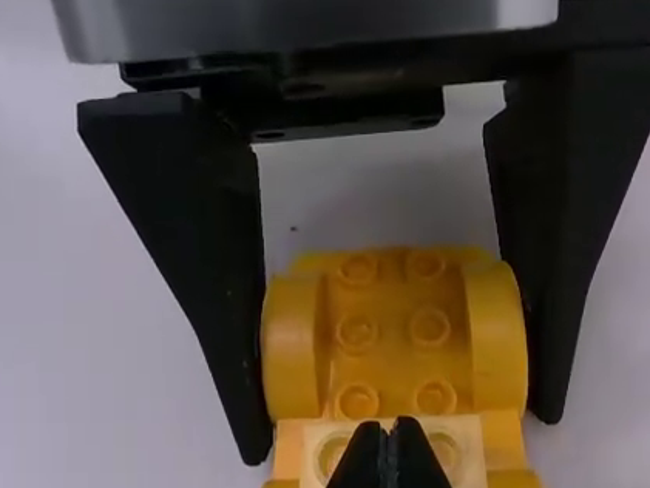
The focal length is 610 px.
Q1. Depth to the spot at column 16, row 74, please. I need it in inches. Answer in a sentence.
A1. The spot at column 16, row 74 sits 9.8 inches from the camera.

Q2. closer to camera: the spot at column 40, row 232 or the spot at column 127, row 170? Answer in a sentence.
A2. Comparing how far the spot at column 40, row 232 and the spot at column 127, row 170 are from the camera, the nearer is the spot at column 127, row 170.

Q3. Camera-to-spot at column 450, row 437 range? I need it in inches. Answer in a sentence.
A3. Looking through the camera, the spot at column 450, row 437 is about 4.1 inches away.

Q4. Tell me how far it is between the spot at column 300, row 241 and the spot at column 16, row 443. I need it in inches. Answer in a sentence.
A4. Measured in 3D, the distance from the spot at column 300, row 241 to the spot at column 16, row 443 is 3.5 inches.

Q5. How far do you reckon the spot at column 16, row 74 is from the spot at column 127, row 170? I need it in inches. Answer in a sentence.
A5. From the spot at column 16, row 74 to the spot at column 127, row 170 it is 6.8 inches.

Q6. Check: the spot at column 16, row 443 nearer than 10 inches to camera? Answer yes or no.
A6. yes

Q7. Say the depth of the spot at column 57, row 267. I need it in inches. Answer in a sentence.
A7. The spot at column 57, row 267 sits 7.5 inches from the camera.

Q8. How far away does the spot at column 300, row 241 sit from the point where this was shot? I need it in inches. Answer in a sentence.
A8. The estimated depth of the spot at column 300, row 241 from the camera is 7.1 inches.

